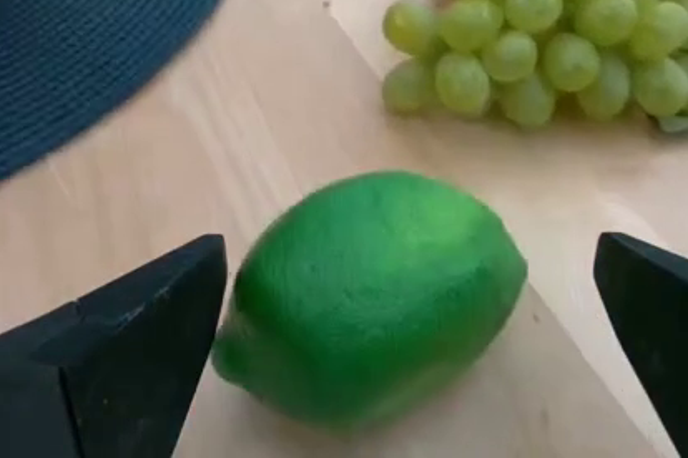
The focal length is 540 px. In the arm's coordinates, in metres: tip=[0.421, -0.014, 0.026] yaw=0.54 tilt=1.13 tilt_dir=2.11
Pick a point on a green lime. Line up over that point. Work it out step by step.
Green lime: pixel (373, 287)
Where the gripper would land: (409, 252)
Offset right in the picture ≈ -0.008 m
Offset up in the picture ≈ -0.011 m
Picture right, in the arm's axes = (cos(yaw), sin(yaw)) = (cos(0.54), sin(0.54)) = (0.858, 0.514)
Picture up, in the arm's axes = (-sin(yaw), cos(yaw)) = (-0.514, 0.858)
Move = offset right × picture right + offset up × picture up = -0.008 × (0.858, 0.514) + (-0.011) × (-0.514, 0.858) = (-0.001, -0.014) m
New position = tip + move = (0.421, -0.014) + (-0.001, -0.014) = (0.420, -0.028) m
Length of the move = √((-0.001)² + (-0.014)²) = 0.014 m
Already lined up (within 0.02 m)? 0.014 < 0.02, so yes
